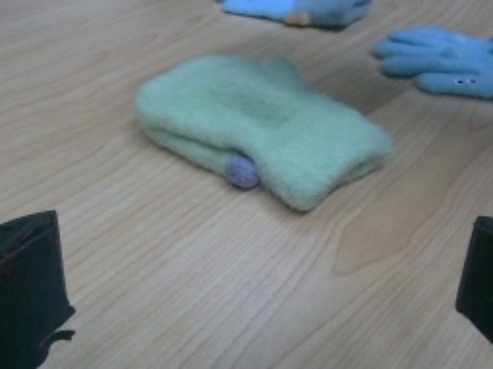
<question>How broad is the soft pale-green fleece mitten? I need it in millimetres. Leave out the unit.</question>
<answer>106</answer>
<question>What depth would a depth sensor at the camera report for the blue glove at pixel (323, 6)? I need it in millimetres. Leave out the unit.</question>
<answer>313</answer>
